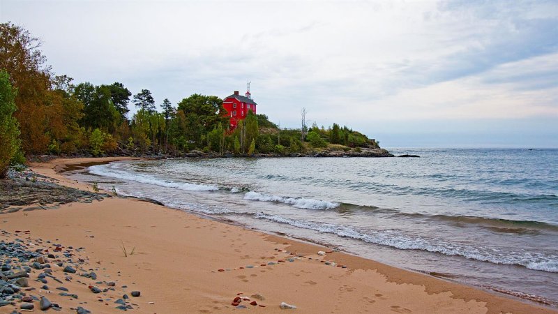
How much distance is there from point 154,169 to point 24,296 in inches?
1416

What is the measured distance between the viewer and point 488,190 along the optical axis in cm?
2103

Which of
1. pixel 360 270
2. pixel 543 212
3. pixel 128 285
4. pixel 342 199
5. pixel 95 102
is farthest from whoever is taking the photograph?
pixel 95 102

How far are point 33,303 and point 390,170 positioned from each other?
39720 mm

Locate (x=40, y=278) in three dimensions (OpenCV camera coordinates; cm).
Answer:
(-285, 145, 434)

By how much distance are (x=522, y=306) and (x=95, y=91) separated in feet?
224

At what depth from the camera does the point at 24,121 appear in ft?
85.3

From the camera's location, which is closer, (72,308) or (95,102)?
(72,308)

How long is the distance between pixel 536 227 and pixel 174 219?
11395mm

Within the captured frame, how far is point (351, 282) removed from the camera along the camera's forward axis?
6367mm

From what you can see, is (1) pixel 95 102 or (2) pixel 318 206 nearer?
(2) pixel 318 206

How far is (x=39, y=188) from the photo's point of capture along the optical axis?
14430 millimetres

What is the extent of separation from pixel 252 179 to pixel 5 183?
17202mm

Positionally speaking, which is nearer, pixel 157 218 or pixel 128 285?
pixel 128 285

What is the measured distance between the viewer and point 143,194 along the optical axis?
19062 mm

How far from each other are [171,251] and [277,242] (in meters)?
2.75

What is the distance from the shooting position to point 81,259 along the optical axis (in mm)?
6020

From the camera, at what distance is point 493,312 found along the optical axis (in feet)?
17.6

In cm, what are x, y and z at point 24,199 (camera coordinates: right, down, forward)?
(-803, 136, 1146)

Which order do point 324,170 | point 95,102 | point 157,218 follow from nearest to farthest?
point 157,218, point 324,170, point 95,102

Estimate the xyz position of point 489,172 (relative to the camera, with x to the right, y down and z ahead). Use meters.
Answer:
(20.81, 1.48, 35.78)

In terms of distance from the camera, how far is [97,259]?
622 cm

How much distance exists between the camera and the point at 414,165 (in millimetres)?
50188
